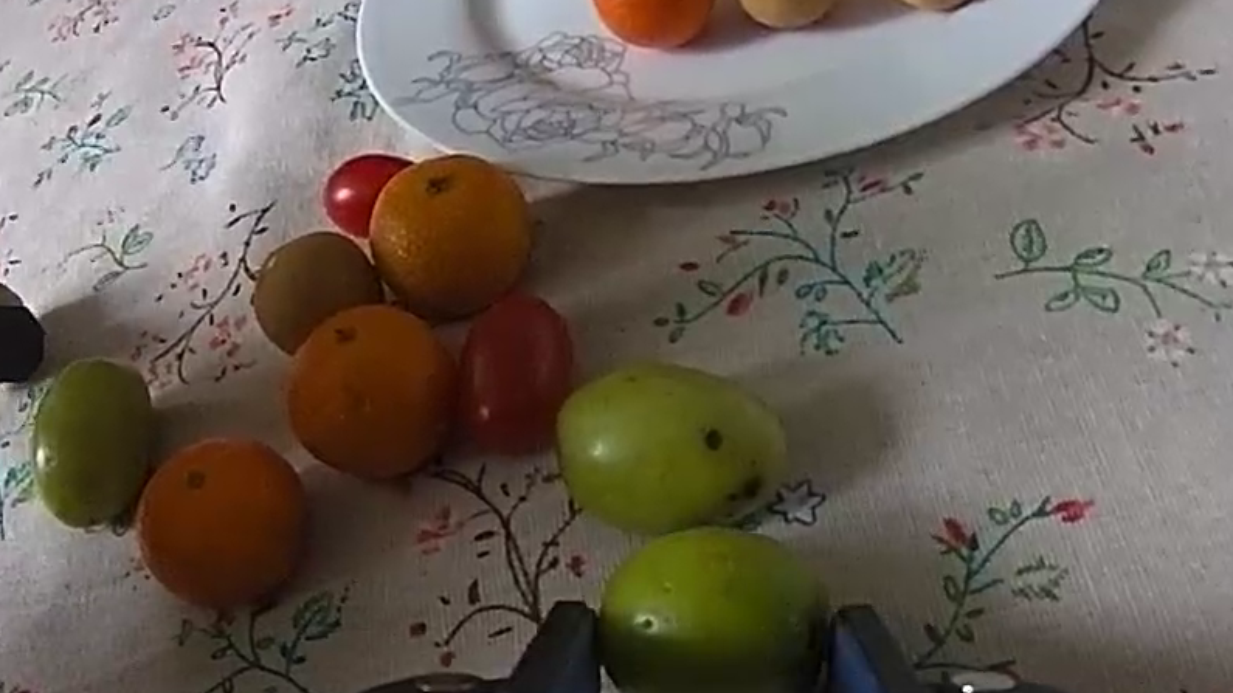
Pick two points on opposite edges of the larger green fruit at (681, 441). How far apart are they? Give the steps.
Real size ≈ 3.6 cm
Opposite edges: (561, 469), (779, 420)
Apparent size = √((779 − 561)² + (469 − 420)²) = 223 px
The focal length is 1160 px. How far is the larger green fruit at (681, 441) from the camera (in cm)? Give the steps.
Depth = focal length × real size ÷ apparent size = 1160 × 3.6 ÷ 223 = 18.7 cm
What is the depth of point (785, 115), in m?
0.235
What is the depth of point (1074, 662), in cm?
16.2
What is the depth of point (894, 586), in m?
0.178
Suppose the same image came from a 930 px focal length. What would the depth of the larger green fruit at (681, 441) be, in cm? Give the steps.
Depth = focal length × real size ÷ apparent size = 930 × 3.6 ÷ 223 = 15.0 cm
